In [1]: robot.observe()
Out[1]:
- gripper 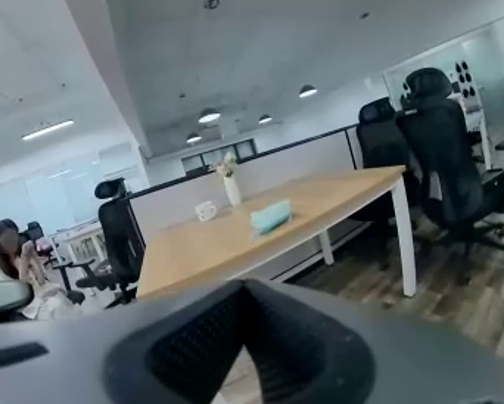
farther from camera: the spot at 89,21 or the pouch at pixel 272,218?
The spot at 89,21 is the farther one.
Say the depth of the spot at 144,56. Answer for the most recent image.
It's 3.23m away.
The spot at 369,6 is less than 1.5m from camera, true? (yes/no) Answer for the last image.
no
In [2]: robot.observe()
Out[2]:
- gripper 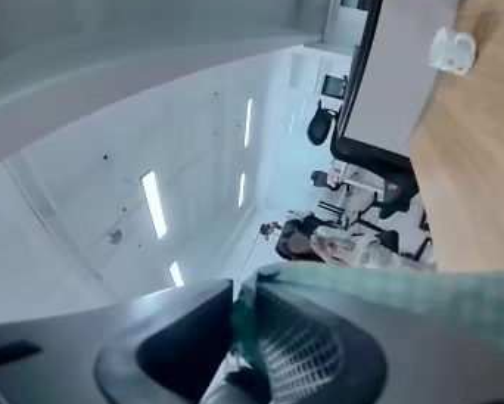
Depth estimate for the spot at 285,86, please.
That's 4.86m.
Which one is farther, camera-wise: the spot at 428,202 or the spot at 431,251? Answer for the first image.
That would be the spot at 431,251.
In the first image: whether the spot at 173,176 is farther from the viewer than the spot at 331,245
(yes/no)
yes
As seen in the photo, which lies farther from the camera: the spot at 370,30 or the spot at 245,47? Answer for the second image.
The farther one is the spot at 245,47.
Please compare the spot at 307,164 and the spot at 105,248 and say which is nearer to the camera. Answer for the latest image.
That's the spot at 105,248.
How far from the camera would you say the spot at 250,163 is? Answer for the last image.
Maybe 6.13m.
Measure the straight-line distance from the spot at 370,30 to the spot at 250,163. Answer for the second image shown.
Close to 5.63m.
